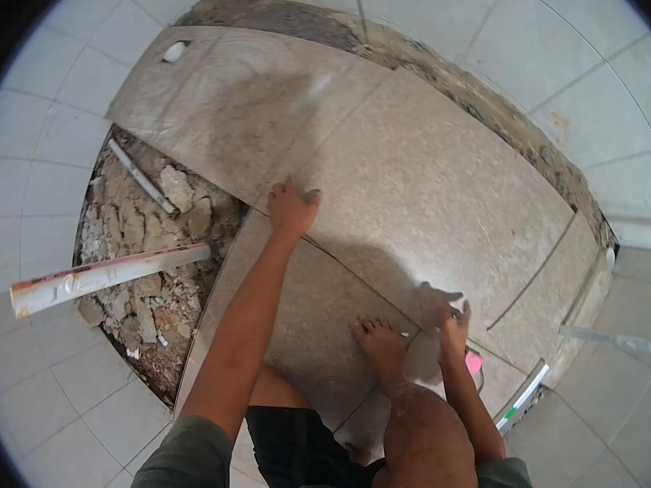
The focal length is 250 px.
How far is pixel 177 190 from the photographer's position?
74.4cm

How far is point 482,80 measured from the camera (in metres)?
0.530

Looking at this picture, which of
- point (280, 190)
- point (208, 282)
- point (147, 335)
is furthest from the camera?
point (147, 335)

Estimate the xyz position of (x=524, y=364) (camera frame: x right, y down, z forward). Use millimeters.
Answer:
(582, 346, 497)

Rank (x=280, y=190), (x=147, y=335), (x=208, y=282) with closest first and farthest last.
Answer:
(x=280, y=190) → (x=208, y=282) → (x=147, y=335)

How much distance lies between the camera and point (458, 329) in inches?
15.41

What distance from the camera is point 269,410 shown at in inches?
18.35

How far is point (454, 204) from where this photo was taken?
51.8 centimetres

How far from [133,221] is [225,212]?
411mm

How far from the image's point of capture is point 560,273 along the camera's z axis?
1.556 feet

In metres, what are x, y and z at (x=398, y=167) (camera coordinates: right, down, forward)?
(0.162, -0.174, 0.532)

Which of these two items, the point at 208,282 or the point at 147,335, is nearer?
the point at 208,282

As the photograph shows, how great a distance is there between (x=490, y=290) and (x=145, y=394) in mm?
1358

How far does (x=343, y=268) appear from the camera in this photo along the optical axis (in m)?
0.564

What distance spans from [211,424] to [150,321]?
3.058 feet

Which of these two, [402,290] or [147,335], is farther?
[147,335]

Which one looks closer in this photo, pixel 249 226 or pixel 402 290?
pixel 402 290

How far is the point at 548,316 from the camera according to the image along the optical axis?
47.8 centimetres

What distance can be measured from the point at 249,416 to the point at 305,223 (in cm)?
47.1

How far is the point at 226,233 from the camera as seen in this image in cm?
74.3

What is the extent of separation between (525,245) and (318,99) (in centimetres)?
65.0

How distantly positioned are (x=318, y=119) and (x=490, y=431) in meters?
0.737

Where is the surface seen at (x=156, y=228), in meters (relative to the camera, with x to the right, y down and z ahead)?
(-0.627, -0.068, 0.777)
